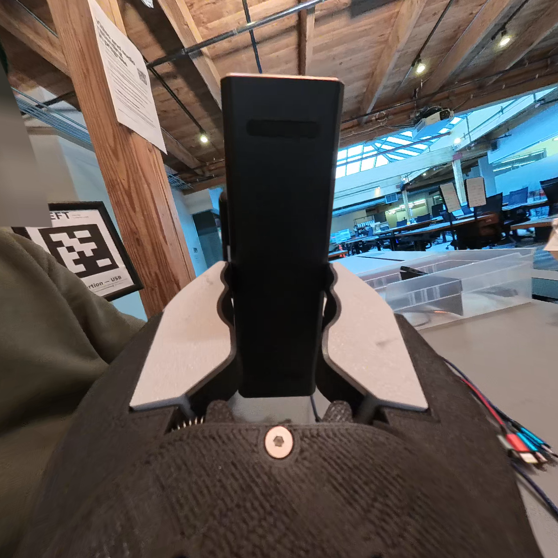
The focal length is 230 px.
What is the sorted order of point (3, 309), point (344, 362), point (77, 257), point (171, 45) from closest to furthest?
point (344, 362), point (3, 309), point (77, 257), point (171, 45)

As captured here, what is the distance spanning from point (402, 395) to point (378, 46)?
193.61 inches

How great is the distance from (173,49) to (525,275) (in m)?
3.824

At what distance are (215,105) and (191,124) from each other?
22.63 inches

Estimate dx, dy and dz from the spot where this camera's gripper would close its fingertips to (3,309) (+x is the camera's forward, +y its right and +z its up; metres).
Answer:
(0.092, -0.279, -0.039)

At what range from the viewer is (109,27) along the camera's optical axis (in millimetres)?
857

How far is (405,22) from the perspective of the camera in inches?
111.47

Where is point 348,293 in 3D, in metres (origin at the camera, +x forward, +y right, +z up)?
(0.101, 0.030, -0.006)

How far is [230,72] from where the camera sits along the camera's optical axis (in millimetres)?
3188

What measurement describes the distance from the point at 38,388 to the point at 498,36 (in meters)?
6.388

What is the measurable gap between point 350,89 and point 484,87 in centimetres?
288.7

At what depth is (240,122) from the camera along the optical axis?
9.5cm

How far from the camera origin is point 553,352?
0.961ft

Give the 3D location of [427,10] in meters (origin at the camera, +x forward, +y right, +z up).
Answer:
(2.962, 1.881, 3.392)

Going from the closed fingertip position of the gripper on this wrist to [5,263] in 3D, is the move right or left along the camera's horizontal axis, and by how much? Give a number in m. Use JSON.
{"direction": "left", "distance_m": 0.306}

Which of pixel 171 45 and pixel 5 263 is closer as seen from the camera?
pixel 5 263

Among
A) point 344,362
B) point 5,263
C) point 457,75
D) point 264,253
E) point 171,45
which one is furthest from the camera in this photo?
point 457,75

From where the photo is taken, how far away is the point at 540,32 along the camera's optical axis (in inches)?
140.12

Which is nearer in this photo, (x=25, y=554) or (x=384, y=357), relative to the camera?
(x=25, y=554)

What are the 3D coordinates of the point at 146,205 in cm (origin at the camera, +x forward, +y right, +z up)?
(88.8, -50.1, 27.7)

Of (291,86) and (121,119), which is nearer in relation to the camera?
(291,86)

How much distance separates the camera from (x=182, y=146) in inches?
178.80

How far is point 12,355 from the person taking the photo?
8.90 inches

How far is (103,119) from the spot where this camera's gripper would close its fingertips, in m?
1.119

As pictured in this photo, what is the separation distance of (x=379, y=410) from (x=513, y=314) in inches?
20.55

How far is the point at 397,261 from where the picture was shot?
3.495 ft

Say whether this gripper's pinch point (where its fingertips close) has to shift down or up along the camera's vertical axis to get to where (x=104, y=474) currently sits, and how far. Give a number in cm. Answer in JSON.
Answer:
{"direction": "down", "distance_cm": 4.8}
